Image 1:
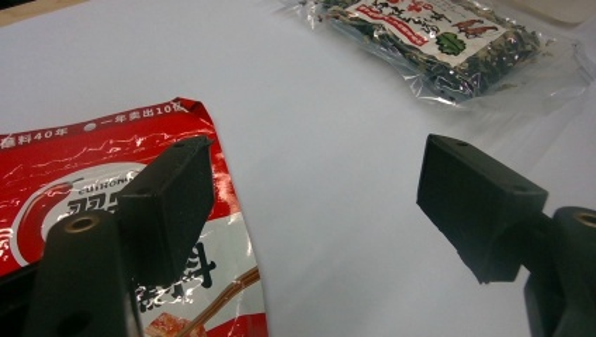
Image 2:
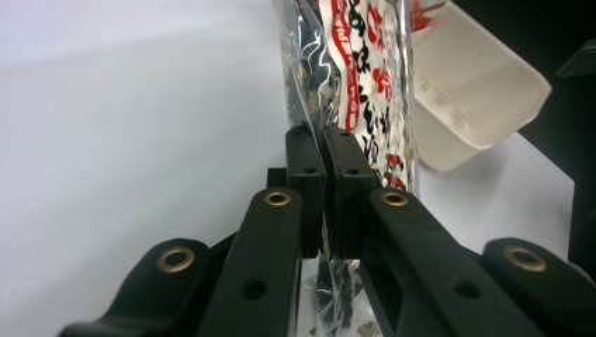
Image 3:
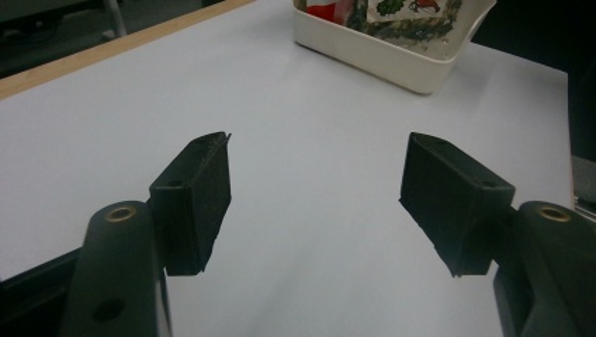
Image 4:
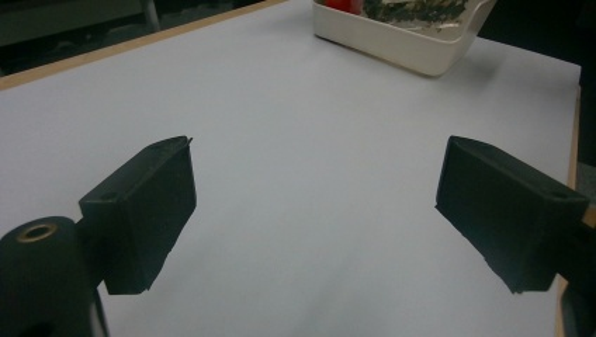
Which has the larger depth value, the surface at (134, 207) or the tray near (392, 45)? the tray near (392, 45)
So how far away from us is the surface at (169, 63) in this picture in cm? about 38.5 centimeters
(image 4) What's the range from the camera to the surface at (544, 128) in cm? about 34.3 centimeters
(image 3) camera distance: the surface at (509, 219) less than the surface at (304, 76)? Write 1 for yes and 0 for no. 1
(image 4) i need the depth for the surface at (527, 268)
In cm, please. about 7.1 centimeters
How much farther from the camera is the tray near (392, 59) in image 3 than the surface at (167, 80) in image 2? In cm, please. 12.5 centimeters
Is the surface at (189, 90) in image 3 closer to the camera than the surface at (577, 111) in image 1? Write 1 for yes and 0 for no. 0
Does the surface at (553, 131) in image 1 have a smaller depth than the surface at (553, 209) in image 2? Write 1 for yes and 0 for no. 1
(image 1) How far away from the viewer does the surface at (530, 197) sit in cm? about 7.0 centimeters
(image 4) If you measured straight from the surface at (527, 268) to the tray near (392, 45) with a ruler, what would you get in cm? about 39.2 centimeters
